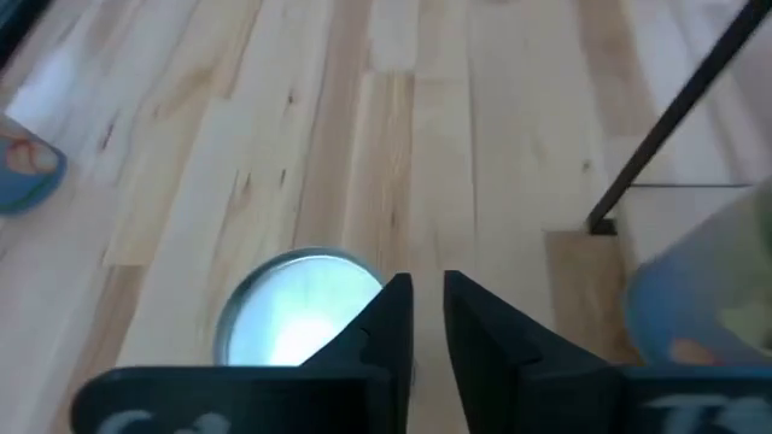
Q: Suppose I rotate this shot 90° clockwise to make it portrait. Will the can at (33, 163) sit lower or higher in the frame than the thin black post at (649, 144)?
A: Higher
Q: To tow the thin black post at (649, 144) further from the centre of the photo, which side of it should the rope be tied to, right or left?
A: Right
